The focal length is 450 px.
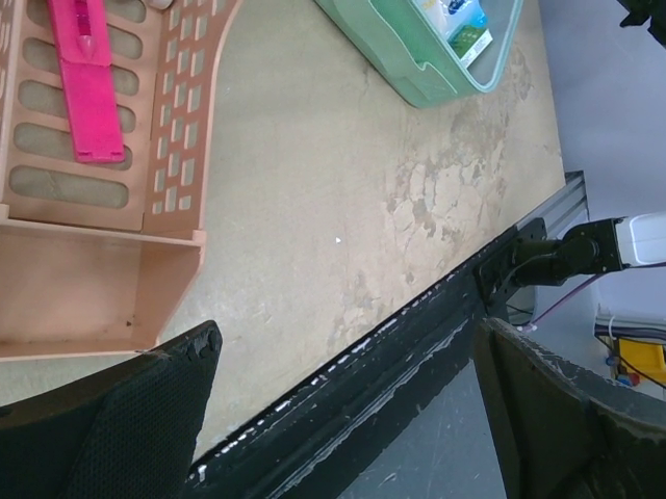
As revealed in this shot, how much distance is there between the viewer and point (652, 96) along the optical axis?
648mm

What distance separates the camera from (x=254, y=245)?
0.355m

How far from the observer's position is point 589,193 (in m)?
0.778

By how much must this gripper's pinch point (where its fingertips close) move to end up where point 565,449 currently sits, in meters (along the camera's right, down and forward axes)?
(0.039, 0.014, -0.063)

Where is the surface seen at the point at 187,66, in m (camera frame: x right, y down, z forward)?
(-0.081, -0.104, 0.262)

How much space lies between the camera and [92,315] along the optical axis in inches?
11.09

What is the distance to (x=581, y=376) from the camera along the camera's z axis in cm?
9.1

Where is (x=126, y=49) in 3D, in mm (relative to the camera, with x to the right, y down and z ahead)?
(-128, -125, 293)

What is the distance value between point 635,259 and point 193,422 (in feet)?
1.648

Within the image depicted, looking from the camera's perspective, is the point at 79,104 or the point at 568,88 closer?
the point at 79,104

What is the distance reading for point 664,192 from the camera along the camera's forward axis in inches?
26.94

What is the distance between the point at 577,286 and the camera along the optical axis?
73.3 cm

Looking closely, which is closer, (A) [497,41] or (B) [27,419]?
(B) [27,419]

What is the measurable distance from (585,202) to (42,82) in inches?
32.03

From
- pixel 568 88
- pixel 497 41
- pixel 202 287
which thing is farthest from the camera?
pixel 568 88

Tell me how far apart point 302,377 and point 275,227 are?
13.0cm

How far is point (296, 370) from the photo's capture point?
0.381m

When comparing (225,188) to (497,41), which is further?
(497,41)

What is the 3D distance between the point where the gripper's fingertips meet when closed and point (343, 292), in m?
0.266

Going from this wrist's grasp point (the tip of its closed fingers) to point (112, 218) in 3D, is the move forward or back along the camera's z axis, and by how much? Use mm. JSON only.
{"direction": "forward", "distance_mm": 138}

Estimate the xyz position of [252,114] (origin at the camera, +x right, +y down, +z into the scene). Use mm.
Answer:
(-61, -104, 353)

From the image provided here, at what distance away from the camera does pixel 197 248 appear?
23.6 centimetres

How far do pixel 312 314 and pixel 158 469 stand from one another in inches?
11.08

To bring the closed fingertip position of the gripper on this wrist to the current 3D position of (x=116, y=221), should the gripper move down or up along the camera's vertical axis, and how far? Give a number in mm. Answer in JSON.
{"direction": "up", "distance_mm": 43}

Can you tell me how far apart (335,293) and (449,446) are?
25.4 centimetres

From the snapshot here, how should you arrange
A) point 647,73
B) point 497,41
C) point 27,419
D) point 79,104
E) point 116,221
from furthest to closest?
point 647,73 > point 497,41 > point 116,221 > point 79,104 > point 27,419

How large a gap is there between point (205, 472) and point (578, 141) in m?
0.767
